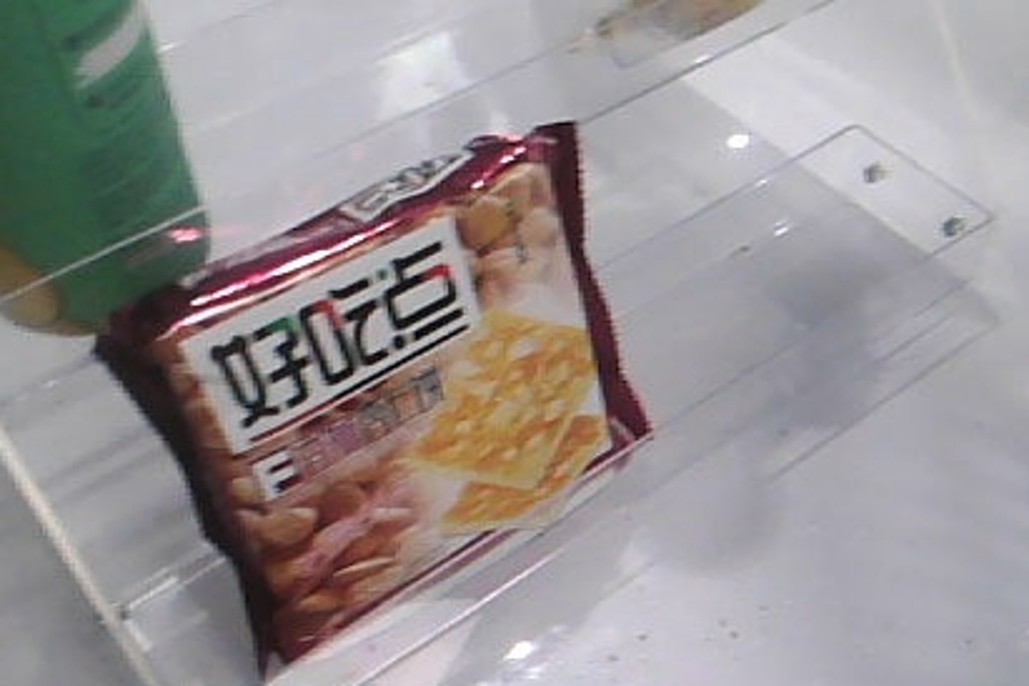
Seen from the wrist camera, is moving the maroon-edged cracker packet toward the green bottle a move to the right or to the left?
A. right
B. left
B.
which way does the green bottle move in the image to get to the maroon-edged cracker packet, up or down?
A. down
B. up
A.
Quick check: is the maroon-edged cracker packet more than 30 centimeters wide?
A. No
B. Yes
A.
